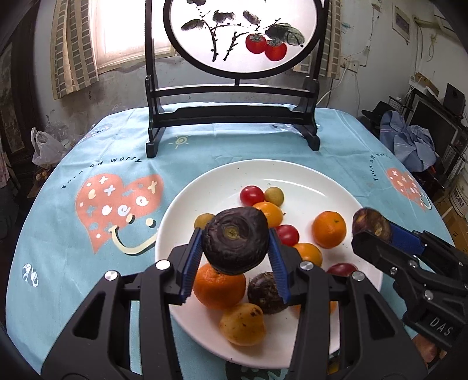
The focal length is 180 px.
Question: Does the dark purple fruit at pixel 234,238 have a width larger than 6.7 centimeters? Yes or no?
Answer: No.

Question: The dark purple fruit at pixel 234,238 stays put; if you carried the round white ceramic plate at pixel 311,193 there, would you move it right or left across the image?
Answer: left

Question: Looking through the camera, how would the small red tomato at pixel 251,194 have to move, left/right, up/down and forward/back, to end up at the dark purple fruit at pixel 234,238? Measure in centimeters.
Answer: 2.0 left, 2.1 down, 11.3 back

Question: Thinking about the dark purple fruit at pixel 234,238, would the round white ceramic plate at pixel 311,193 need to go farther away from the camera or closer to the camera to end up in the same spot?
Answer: closer

